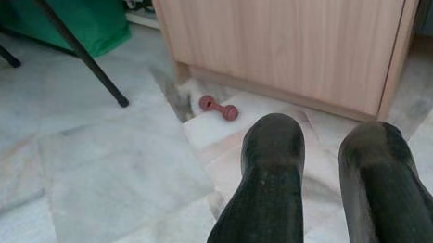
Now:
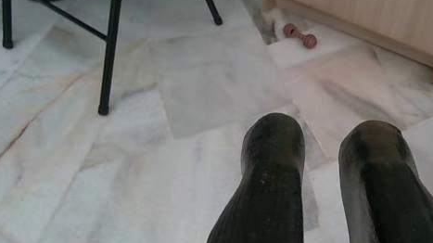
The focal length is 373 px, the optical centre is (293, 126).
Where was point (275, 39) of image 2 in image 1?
[192, 115]
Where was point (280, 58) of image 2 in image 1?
[198, 137]
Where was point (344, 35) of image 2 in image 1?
[269, 100]
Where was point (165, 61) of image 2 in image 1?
[57, 160]
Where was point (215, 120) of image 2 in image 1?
[119, 227]
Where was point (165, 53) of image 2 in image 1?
[58, 149]
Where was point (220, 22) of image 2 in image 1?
[125, 103]
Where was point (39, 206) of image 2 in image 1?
out of view
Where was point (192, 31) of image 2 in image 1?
[92, 119]
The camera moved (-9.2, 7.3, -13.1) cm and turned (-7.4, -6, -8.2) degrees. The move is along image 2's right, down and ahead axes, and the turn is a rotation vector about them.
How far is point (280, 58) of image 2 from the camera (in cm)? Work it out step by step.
In image 1: (198, 137)
Lens distortion: small
Without the rotation = (198, 137) rotated by (7.4, 6, 8.2) degrees = (241, 78)
Disparity in x = 241 - 280 = -39 px
Pixels from centre = 241 - 293 = -52 px
Depth = (focal length * move right - pixels from centre * move ahead) / disparity = (373 * (-9.2) - (-52) * (-13.1)) / (-39) = (-3431.6 - 681.2) / (-39) = -4112.8 / (-39) = 105.5 cm
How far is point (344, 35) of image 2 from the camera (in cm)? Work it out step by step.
In image 1: (269, 100)
Lens distortion: small
Without the rotation = (269, 100) rotated by (7.4, 6, 8.2) degrees = (315, 51)
Disparity in x = 315 - 344 = -29 px
Pixels from centre = 315 - 293 = 22 px
Depth = (focal length * move right - pixels from centre * move ahead) / disparity = (373 * (-9.2) - 22 * (-13.1)) / (-29) = (-3431.6 - (-288.2)) / (-29) = -3143.4 / (-29) = 108.4 cm
